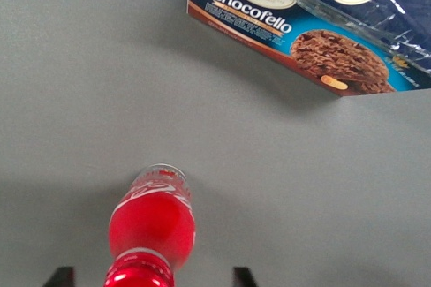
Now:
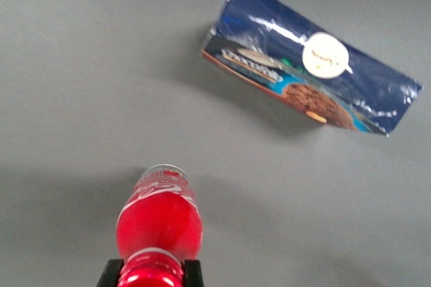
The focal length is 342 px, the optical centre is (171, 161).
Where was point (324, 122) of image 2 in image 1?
[344, 89]
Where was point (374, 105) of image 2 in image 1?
[424, 41]
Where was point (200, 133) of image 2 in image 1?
[189, 110]
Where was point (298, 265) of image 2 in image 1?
[316, 271]
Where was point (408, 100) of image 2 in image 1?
out of view
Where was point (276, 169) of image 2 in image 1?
[285, 153]
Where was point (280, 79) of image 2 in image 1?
[288, 29]
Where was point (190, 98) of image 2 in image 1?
[176, 67]
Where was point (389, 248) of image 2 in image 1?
[429, 248]
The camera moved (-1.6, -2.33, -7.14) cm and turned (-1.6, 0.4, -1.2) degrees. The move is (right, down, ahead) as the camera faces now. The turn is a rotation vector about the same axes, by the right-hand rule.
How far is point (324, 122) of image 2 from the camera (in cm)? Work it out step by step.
Same point in image 1: (344, 89)
Lens distortion: small
With the camera's turn undone = (344, 89) rotated by (1.6, -0.4, 1.2) degrees = (344, 83)
Parallax in y = 83 - 122 = -39 px
Pixels from centre = 83 - 161 = -78 px
Depth = (focal length * move down - pixels from centre * move ahead) / parallax = (342 * (-2.33) - (-78) * (-7.14)) / (-39) = (-796.86 - 556.92) / (-39) = -1353.78 / (-39) = 34.7 cm
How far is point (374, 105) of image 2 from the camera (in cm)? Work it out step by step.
Same point in image 1: (424, 41)
Lens distortion: small
With the camera's turn undone = (424, 41) rotated by (1.6, -0.4, 1.2) degrees = (425, 36)
Parallax in y = 36 - 105 = -69 px
Pixels from centre = 36 - 161 = -125 px
Depth = (focal length * move down - pixels from centre * move ahead) / parallax = (342 * (-2.33) - (-125) * (-7.14)) / (-69) = (-796.86 - 892.5) / (-69) = -1689.36 / (-69) = 24.5 cm
